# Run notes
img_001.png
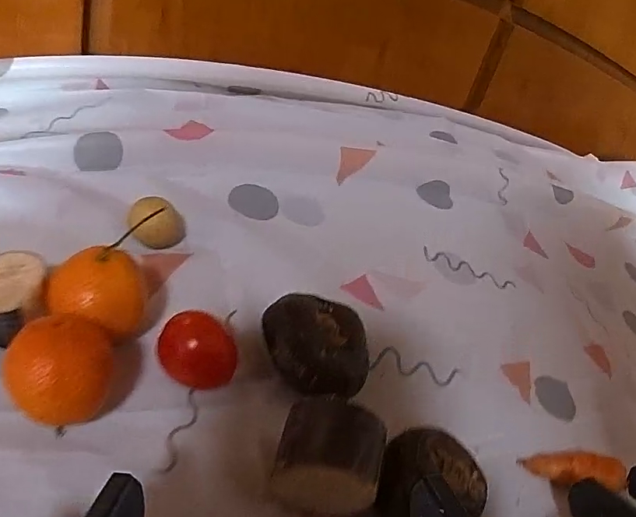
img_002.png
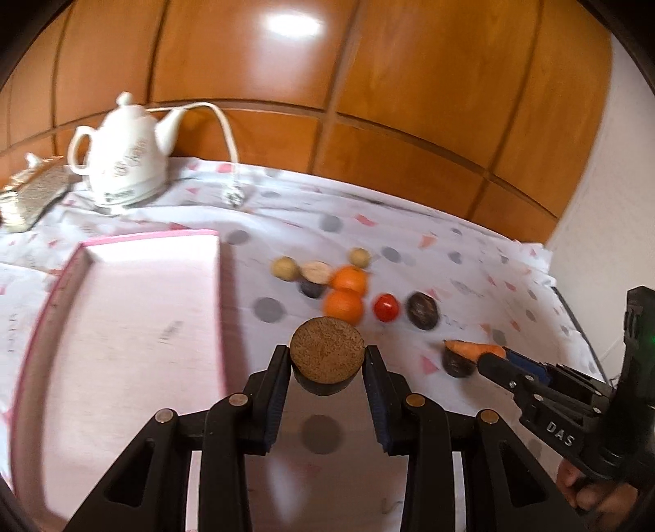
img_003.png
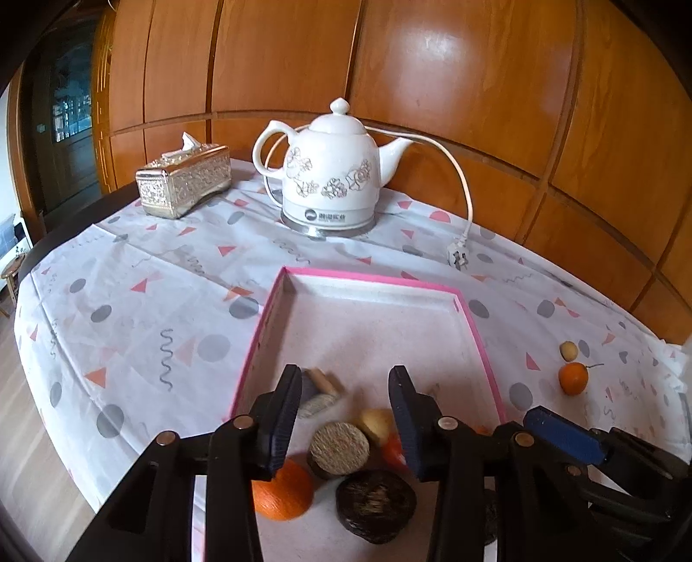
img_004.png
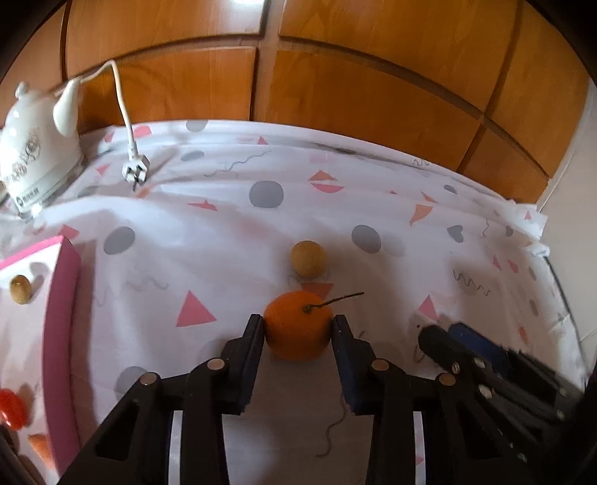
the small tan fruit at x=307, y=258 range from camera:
15.8 cm
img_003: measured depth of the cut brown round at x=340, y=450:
13.5 cm
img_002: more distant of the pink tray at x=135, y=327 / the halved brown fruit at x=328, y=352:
the pink tray
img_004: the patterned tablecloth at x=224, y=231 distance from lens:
17.2 cm
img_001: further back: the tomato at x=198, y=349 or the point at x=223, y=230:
the point at x=223, y=230
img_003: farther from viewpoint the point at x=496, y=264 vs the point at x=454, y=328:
the point at x=496, y=264
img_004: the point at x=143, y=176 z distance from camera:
20.1 cm
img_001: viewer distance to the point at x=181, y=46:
38.8 cm
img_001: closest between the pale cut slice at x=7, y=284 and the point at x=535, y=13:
the pale cut slice at x=7, y=284
